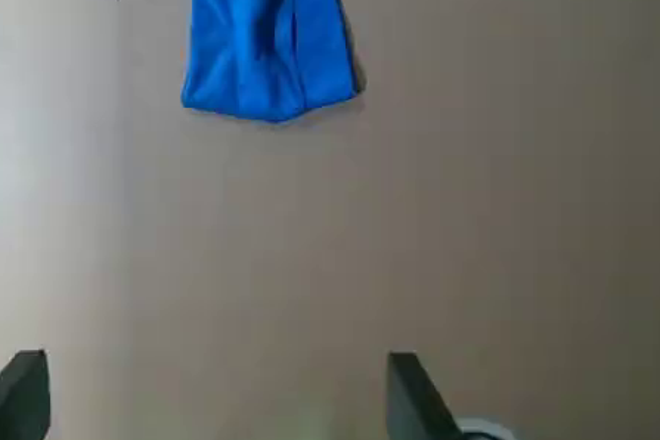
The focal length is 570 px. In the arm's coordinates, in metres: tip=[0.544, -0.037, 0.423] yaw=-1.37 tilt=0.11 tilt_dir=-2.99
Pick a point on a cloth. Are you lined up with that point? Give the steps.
Cloth: pixel (269, 52)
Where the gripper would land: (247, 118)
Error right in the picture ~ 0.021 m
Error up in the picture ~ 0.063 m
Picture right, in the arm's axes = (cos(yaw), sin(yaw)) = (cos(-1.37), sin(-1.37)) = (0.199, -0.980)
Picture up, in the arm's axes = (-sin(yaw), cos(yaw)) = (0.980, 0.199)
Move = error right * picture right + error up * picture up = 0.021 * (0.199, -0.980) + 0.063 * (0.980, 0.199) = (0.066, -0.008) m
New position = tip + move = (0.544, -0.037) + (0.066, -0.008) = (0.610, -0.045) m
Distance to move = sqrt(0.066**2 + (-0.008)**2) = 0.066 m
Lined up (within 0.02 m)? 0.066 >= 0.02, so no
